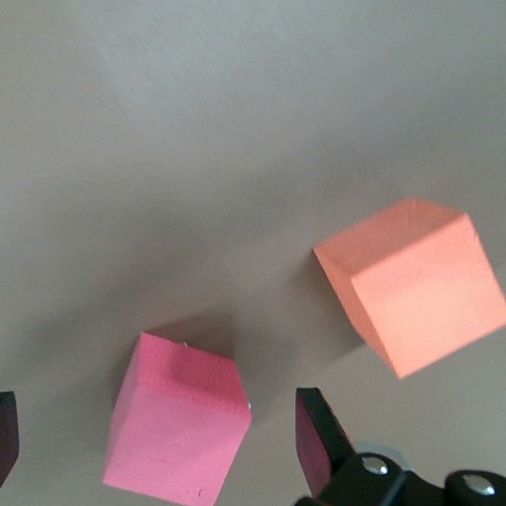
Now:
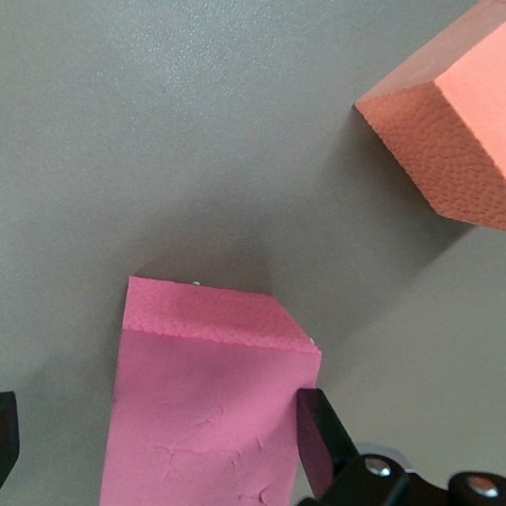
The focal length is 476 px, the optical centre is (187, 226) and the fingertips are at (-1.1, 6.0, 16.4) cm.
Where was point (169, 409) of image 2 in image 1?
[154, 433]
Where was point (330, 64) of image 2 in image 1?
[302, 218]
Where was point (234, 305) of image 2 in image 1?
[207, 368]
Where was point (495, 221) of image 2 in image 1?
[377, 353]
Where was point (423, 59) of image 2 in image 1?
[357, 241]
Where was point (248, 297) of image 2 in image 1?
[217, 360]
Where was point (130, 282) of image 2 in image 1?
[141, 336]
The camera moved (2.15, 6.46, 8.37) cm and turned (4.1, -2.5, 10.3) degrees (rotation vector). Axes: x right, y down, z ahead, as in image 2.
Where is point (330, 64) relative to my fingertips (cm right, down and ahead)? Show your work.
Same point in image 1: (302, 218)
Lens distortion: small
Without the rotation = (302, 218) rotated by (-4.1, 2.5, -10.3) degrees = (324, 229)
Disparity in y = 229 − 64 = 165 px
Pixels from centre = 229 − 226 = 3 px
Depth = (focal length × move down − pixels from centre × move ahead) ÷ disparity = (476 × 6.46 − 3 × 8.37) ÷ 165 = (3074.96 − 25.11) ÷ 165 = 3049.85 ÷ 165 = 18.5 cm
Right of the camera = (x − centre x) × depth ÷ focal length = (330 − 187) × 18.5 ÷ 476 = 5.6 cm
Down from the camera = (y − centre y) × depth ÷ focal length = (64 − 226) × 18.5 ÷ 476 = -6.3 cm
Offset = (right, down, depth) − fingertips = (5.6, -6.3, 18.5) − (-1.1, 6.0, 16.4) = (6.7, -12.3, 2.1) cm
If I closed now, would that point be between the fingertips? no
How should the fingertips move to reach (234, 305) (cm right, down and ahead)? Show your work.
Same point in image 1: (207, 368)
Lens distortion: small
Without the rotation = (207, 368) rotated by (-4.1, 2.5, -10.3) degrees = (257, 398)
Disparity in y = 398 − 305 = 93 px
Pixels from centre = 398 − 226 = 172 px
Depth = (focal length × move down − pixels from centre × move ahead) ÷ disparity = (476 × 6.46 − 172 × 8.37) ÷ 93 = (3074.96 − 1439.64) ÷ 93 = 1635.32 ÷ 93 = 17.6 cm
Right of the camera = (x − centre x) × depth ÷ focal length = (234 − 187) × 17.6 ÷ 476 = 1.7 cm
Down from the camera = (y − centre y) × depth ÷ focal length = (305 − 226) × 17.6 ÷ 476 = 2.9 cm
Offset = (right, down, depth) − fingertips = (1.7, 2.9, 17.6) − (-1.1, 6.0, 16.4) = (2.8, -3.1, 1.2) cm
If I closed now, would that point be between the fingertips? no
